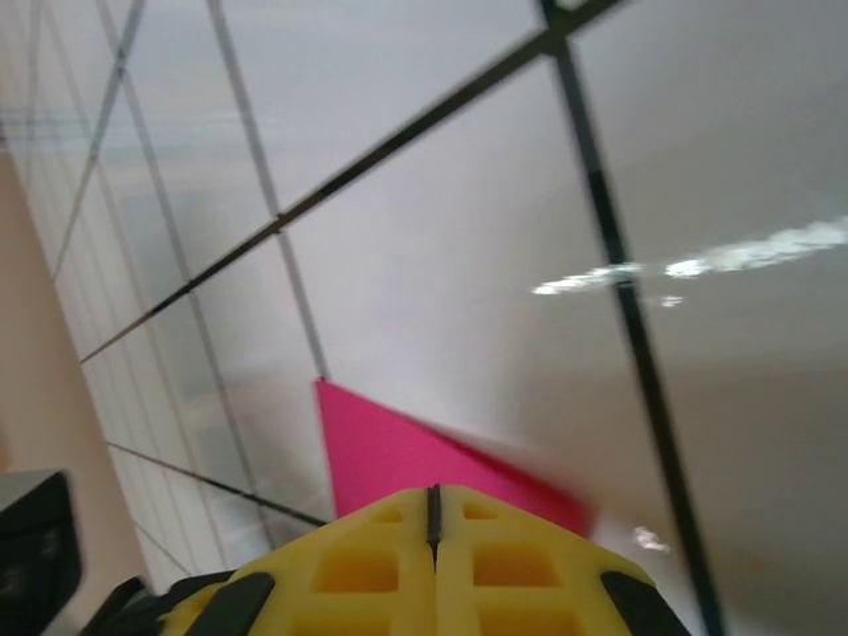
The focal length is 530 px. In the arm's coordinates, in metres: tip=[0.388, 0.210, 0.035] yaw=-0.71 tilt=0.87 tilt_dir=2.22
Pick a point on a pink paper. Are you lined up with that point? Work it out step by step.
Pink paper: at (384, 453)
Where the gripper would land if lowered vertically: (510, 473)
Gap right in the picture ≈ -0.041 m
Gap up in the picture ≈ -0.013 m (as if seen from straight overhead; perspective puts the point's pixel above the landing spot)
Picture right, in the arm's axes = (cos(yaw), sin(yaw)) = (cos(-0.71), sin(-0.71)) = (0.758, -0.652)
Picture up, in the arm's axes = (-sin(yaw), cos(yaw)) = (0.652, 0.758)
Move = gap right × picture right + gap up × picture up = -0.041 × (0.758, -0.652) + (-0.013) × (0.652, 0.758) = (-0.040, 0.017) m
Goal = tip + move = (0.388, 0.210) + (-0.040, 0.017) = (0.348, 0.227) m
Length of the move = √((-0.040)² + 0.017²) = 0.043 m
Lined up (within 0.02 m)? 0.043 ≥ 0.02, so no
